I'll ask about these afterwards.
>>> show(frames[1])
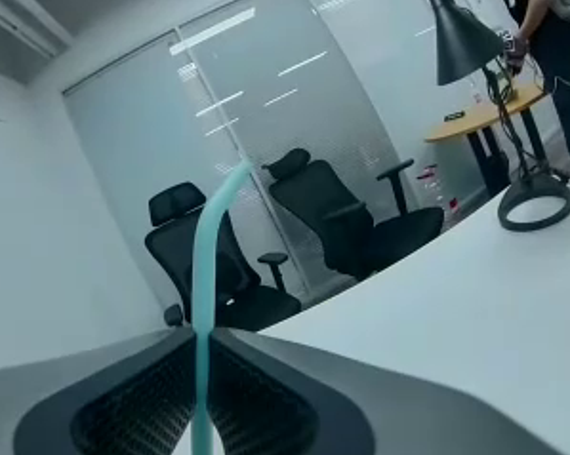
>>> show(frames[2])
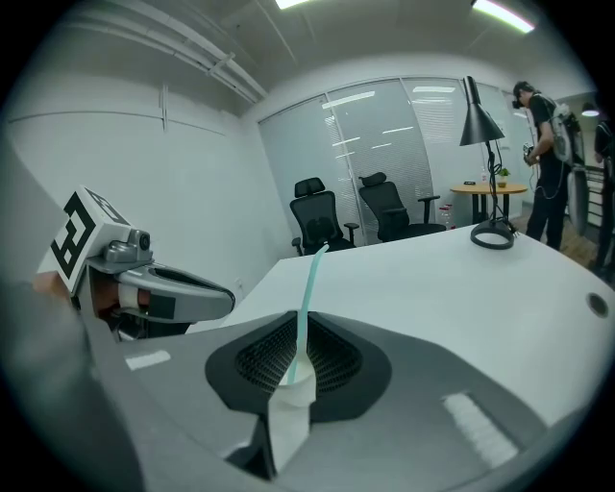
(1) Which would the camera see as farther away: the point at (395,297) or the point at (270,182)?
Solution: the point at (270,182)
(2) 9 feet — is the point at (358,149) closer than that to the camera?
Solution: yes
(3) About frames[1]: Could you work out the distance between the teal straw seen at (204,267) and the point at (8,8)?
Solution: approximately 7.5 feet
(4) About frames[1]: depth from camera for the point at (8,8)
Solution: approximately 3.1 feet
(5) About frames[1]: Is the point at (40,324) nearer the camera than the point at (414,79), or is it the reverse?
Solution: the point at (40,324)
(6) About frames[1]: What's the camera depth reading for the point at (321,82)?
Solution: approximately 6.6 feet
